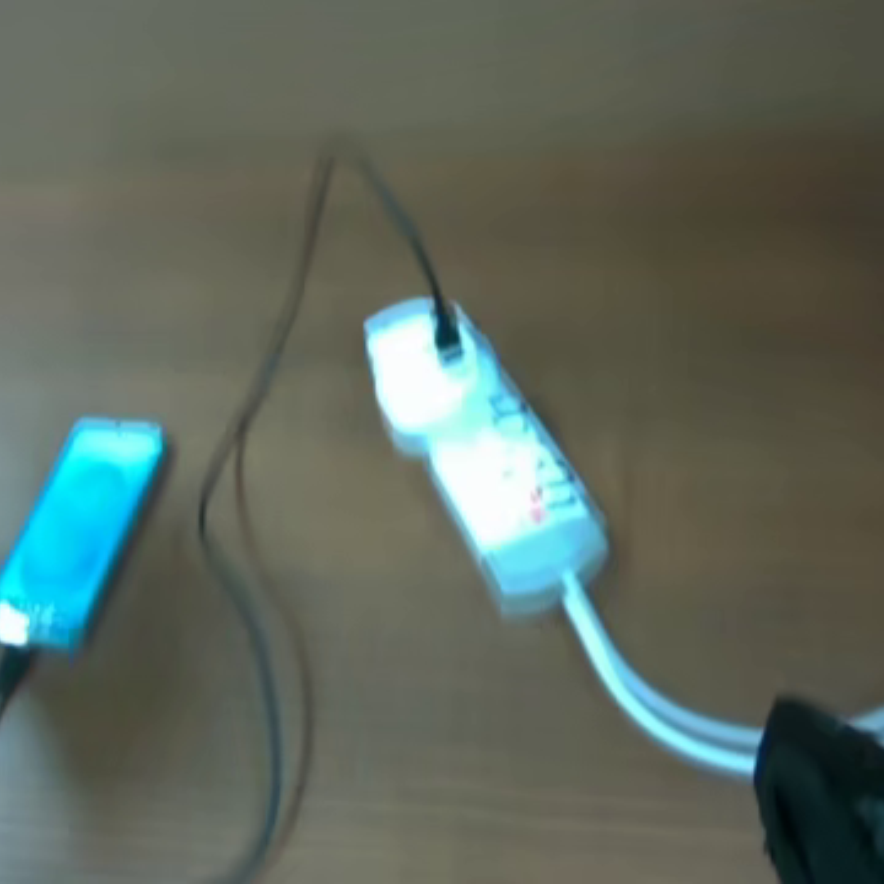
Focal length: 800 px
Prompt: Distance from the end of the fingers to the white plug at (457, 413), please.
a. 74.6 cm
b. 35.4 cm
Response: b

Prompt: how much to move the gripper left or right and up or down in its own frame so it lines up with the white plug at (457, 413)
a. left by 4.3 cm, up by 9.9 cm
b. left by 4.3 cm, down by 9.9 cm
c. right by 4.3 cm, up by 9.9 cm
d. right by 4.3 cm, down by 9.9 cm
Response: d

